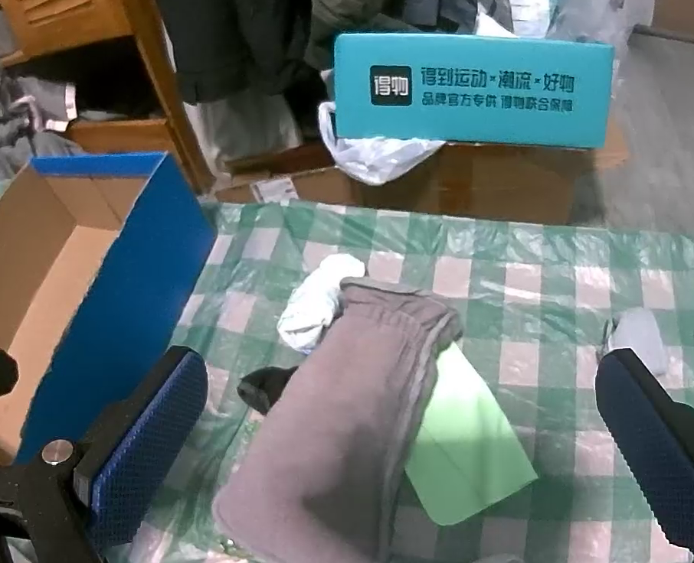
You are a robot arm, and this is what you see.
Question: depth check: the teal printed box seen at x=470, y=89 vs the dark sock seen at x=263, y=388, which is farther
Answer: Looks like the teal printed box.

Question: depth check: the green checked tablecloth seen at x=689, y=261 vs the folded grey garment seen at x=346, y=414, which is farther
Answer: Looks like the green checked tablecloth.

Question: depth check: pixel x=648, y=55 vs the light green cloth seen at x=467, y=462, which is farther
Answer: Looks like pixel x=648, y=55.

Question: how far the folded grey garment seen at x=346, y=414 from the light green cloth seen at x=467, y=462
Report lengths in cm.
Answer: Approximately 10.1 cm.

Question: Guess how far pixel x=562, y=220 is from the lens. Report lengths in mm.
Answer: 692 mm from the camera.

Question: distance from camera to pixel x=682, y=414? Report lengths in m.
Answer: 0.070 m.

